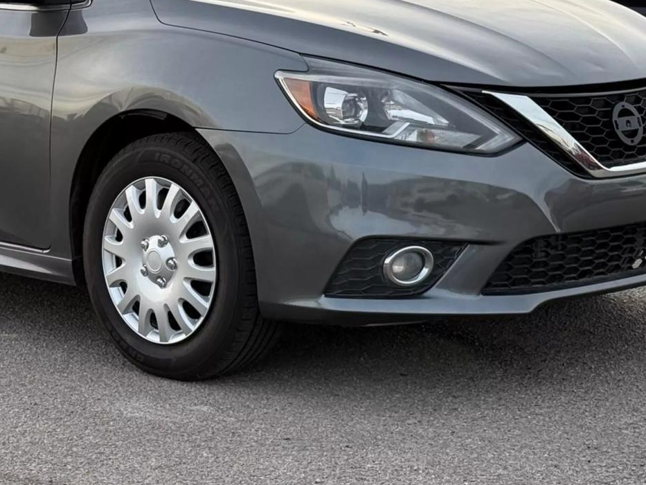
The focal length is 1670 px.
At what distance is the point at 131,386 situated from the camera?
16.1 ft

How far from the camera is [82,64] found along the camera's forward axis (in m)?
4.98

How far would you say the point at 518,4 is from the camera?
17.3 feet

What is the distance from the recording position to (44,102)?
5.06 meters

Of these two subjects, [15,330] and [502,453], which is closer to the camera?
[502,453]

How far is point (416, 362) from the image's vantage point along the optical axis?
5.15m

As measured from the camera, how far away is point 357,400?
4758mm

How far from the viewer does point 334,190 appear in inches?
177

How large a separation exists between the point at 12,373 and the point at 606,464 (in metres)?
1.85

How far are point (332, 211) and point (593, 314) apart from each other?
1491 millimetres

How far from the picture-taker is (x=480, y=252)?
14.9 ft

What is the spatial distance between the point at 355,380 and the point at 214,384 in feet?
1.36

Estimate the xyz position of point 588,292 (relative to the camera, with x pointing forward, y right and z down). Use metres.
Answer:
(4.70, 0.73, 0.14)

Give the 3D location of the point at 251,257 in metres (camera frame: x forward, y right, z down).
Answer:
(4.67, -0.20, 0.04)

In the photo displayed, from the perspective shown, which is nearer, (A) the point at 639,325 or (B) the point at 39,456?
(B) the point at 39,456

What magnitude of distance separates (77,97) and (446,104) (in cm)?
116

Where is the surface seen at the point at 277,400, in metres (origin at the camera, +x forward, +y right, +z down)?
(4.75, -0.13, 0.44)

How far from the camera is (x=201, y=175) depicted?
469 cm

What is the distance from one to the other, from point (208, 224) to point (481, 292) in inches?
30.9

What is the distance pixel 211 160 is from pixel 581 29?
1.20 m
